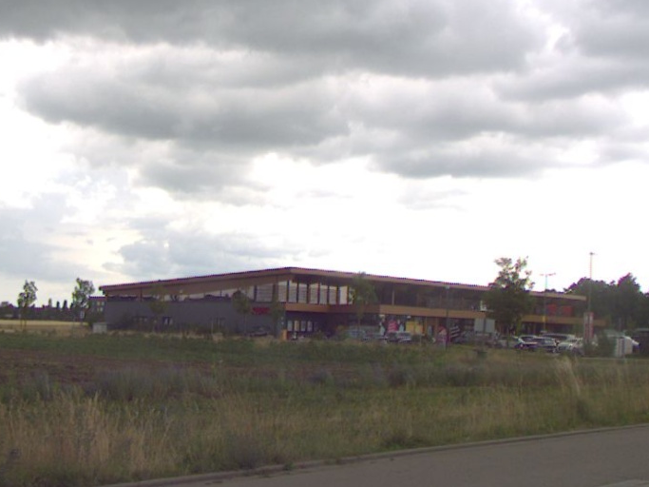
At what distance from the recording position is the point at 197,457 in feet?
30.0

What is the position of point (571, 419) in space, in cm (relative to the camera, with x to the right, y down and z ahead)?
(368, 261, 1520)

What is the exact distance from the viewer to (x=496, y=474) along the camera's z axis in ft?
31.1

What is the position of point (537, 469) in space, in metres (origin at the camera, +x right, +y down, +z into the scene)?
(2.08, 2.19, 9.89)

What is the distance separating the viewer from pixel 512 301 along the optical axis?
72.8m

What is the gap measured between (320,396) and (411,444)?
10270mm

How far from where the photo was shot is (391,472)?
9.43m

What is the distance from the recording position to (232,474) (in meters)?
8.93

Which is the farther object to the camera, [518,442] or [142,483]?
[518,442]

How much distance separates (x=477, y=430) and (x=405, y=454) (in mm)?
2857

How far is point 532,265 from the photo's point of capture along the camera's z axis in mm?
72526

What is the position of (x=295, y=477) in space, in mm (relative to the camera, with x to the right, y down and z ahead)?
(-281, 2097, 8773)

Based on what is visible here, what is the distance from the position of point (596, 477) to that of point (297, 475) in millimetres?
2830

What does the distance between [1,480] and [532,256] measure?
6841cm

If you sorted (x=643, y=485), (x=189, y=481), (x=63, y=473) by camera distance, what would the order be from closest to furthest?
(x=63, y=473), (x=189, y=481), (x=643, y=485)

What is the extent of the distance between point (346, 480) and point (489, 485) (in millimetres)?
1272

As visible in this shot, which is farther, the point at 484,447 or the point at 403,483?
the point at 484,447

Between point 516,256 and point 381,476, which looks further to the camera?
point 516,256

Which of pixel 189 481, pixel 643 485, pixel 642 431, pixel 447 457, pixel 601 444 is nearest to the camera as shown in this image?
pixel 189 481

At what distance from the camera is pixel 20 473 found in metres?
7.38

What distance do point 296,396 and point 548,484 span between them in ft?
44.0

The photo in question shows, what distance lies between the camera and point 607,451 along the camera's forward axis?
38.6 ft

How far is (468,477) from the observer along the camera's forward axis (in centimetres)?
926
